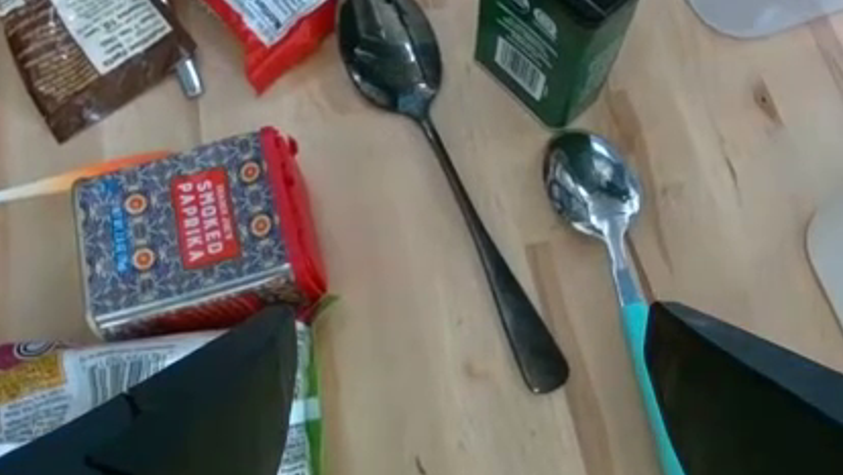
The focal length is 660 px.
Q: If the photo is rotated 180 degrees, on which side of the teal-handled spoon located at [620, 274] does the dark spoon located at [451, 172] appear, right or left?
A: right
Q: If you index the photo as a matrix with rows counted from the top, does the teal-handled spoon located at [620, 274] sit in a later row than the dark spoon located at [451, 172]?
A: yes
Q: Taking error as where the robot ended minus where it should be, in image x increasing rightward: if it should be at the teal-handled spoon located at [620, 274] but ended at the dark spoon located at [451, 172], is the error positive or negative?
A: negative
